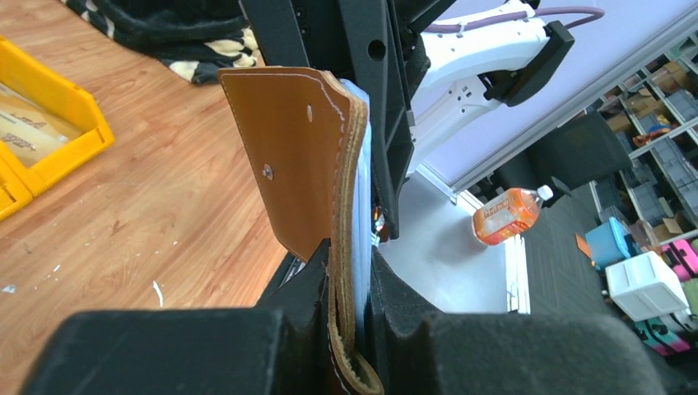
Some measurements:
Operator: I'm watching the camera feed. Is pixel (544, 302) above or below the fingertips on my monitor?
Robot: Pixel (544, 302) appears below the fingertips in the 2D image.
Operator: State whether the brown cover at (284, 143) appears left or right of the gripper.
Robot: The answer is left.
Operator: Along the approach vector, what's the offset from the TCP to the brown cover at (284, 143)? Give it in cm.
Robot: Still 2.6 cm.
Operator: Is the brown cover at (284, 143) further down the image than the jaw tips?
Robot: No.
